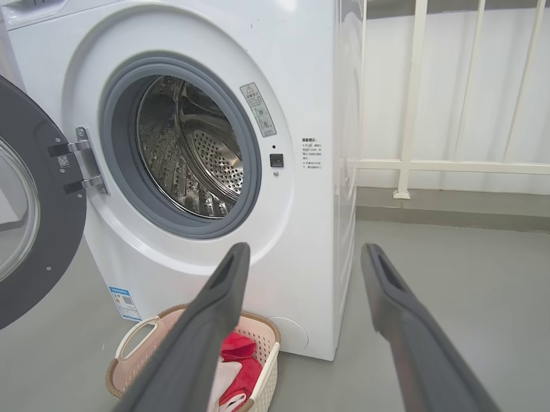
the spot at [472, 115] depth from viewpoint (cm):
116.5
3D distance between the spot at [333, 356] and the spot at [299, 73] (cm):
56.0
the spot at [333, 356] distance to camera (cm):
59.3
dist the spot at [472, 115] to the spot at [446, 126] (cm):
11.3
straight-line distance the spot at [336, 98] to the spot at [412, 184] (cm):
114.1
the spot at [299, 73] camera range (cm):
39.2
